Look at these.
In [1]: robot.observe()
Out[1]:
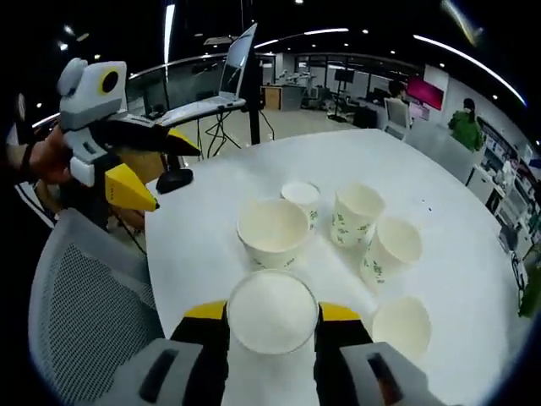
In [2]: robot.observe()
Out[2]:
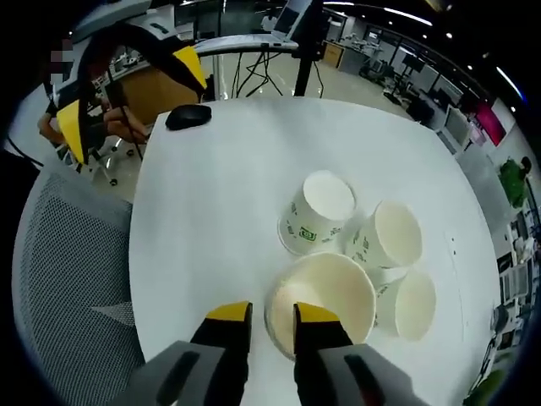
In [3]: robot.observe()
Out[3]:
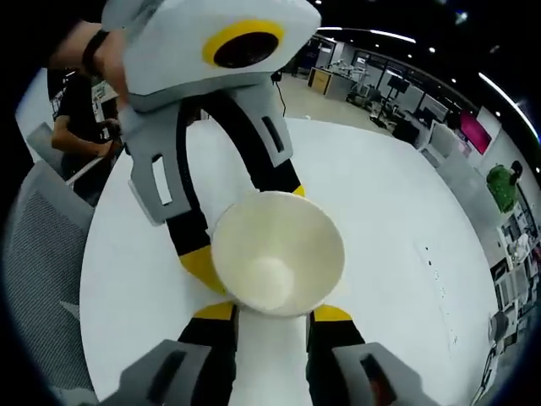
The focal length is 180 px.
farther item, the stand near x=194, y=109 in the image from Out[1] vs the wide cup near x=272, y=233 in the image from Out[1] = stand
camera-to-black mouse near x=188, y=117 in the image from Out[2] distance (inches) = 11.2
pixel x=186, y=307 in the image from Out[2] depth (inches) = 6.6
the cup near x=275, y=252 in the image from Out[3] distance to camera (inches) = 4.4
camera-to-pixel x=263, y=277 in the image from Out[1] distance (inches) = 3.8
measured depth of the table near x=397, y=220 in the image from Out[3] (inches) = 11.7
